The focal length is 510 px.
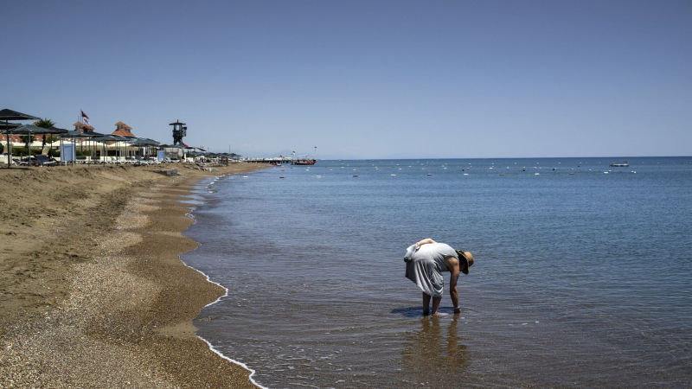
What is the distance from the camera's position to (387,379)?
6527mm

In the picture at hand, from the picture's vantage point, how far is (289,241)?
18125 millimetres

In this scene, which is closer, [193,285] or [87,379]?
[87,379]

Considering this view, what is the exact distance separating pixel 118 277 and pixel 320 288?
4337 mm

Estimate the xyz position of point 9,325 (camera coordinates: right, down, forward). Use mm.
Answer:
(-4797, 1866, 7301)

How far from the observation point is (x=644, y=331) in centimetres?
858

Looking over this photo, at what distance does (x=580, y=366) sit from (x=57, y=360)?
6822 millimetres

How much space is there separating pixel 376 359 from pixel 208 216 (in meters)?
19.8

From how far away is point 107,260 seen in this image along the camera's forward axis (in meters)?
12.6

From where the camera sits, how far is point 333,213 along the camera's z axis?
28828 mm

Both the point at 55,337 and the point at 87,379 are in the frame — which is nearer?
the point at 87,379

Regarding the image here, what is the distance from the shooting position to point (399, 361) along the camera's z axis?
7102mm

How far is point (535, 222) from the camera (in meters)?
25.4

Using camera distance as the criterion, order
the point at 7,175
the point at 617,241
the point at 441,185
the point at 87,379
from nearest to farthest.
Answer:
the point at 87,379
the point at 617,241
the point at 7,175
the point at 441,185

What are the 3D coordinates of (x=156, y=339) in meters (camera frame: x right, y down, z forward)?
(-2.78, 2.12, 7.51)

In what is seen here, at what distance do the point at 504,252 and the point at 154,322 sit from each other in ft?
38.2

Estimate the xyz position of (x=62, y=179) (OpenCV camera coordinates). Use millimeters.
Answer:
(-16211, -866, 29344)

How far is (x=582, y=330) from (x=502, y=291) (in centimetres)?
266

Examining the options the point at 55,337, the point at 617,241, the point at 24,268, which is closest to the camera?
the point at 55,337

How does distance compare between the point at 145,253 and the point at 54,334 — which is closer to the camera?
the point at 54,334

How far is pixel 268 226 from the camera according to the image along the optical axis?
2250 cm

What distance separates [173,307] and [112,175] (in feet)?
123

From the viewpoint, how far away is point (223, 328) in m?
8.33
